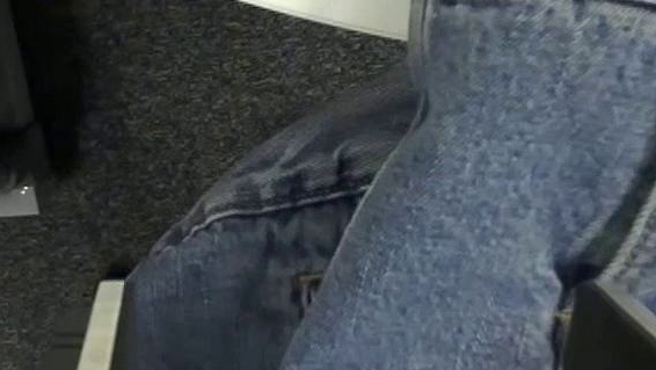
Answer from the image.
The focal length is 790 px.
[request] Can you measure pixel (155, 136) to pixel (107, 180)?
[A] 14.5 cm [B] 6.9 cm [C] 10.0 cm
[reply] C
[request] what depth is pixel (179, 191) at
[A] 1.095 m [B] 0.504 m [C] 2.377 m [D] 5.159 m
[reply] A
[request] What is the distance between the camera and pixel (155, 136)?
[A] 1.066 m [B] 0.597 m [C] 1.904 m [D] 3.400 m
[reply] A
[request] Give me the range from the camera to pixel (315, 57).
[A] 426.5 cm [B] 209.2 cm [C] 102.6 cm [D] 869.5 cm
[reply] C
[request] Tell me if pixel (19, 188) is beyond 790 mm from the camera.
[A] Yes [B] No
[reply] A
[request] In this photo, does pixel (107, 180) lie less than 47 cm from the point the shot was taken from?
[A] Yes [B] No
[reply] B
